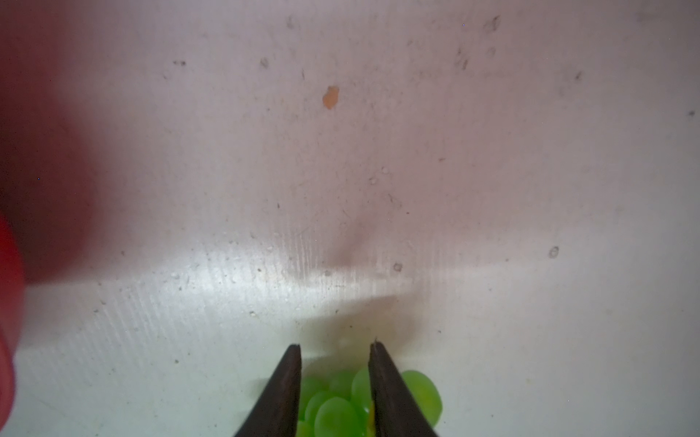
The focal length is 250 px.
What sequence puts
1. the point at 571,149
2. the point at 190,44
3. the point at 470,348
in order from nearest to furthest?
the point at 190,44 → the point at 571,149 → the point at 470,348

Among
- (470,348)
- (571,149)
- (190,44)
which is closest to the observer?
(190,44)

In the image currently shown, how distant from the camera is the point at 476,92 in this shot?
0.10 metres

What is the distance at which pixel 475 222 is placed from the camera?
0.371 feet

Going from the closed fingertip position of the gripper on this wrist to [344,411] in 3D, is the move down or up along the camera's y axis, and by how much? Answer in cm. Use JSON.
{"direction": "down", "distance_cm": 2.1}

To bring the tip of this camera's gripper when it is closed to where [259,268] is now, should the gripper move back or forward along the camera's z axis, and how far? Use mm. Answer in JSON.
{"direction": "forward", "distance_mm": 20}

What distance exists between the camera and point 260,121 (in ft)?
0.31

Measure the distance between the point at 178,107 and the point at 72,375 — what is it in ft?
0.47

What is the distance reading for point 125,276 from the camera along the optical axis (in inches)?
4.28

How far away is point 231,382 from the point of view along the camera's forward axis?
135mm

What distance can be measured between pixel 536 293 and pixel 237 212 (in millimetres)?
152

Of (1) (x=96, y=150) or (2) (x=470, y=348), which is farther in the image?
(2) (x=470, y=348)

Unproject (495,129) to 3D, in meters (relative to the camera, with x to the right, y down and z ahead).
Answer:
(0.066, -0.034, 0.101)

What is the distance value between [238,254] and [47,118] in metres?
0.08

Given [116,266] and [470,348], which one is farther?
[470,348]

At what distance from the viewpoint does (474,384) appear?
14.5cm

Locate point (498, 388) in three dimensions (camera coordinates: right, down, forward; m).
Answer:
(0.098, 0.097, 0.147)

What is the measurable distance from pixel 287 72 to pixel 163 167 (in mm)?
59

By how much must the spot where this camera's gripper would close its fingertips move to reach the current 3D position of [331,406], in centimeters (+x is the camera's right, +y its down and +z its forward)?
(-0.1, 2.0, 0.3)

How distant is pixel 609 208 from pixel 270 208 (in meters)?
0.16

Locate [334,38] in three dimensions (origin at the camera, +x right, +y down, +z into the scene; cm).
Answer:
(-0.1, -6.0, 8.8)

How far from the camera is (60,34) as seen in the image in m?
0.08

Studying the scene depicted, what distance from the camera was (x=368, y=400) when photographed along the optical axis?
3.84 inches

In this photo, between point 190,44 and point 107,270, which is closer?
point 190,44

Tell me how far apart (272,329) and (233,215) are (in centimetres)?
6.0

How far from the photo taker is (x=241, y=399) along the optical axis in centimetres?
14.0

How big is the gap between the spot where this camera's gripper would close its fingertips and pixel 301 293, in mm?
34
